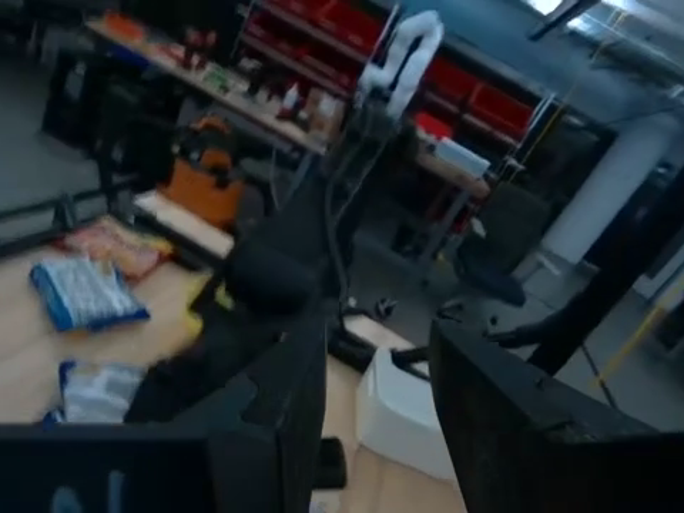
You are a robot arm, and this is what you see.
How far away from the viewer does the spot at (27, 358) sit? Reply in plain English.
The camera is separated from the spot at (27, 358) by 0.50 m.
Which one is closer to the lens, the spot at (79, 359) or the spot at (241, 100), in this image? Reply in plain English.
Comparing the spot at (79, 359) with the spot at (241, 100), the nearer to the camera is the spot at (79, 359).
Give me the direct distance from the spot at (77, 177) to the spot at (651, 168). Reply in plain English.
The vector from the spot at (77, 177) to the spot at (651, 168) has a length of 5.31 m.
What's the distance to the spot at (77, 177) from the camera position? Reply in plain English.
The camera is separated from the spot at (77, 177) by 2.60 m.
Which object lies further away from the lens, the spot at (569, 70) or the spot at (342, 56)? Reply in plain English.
From the camera's viewpoint, the farther of the spot at (569, 70) and the spot at (342, 56) is the spot at (569, 70).
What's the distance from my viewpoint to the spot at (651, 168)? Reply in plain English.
Looking through the camera, the spot at (651, 168) is about 4.85 m away.
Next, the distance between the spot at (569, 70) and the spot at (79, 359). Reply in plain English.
Going straight from the spot at (569, 70) to the spot at (79, 359) covers 5.41 m.
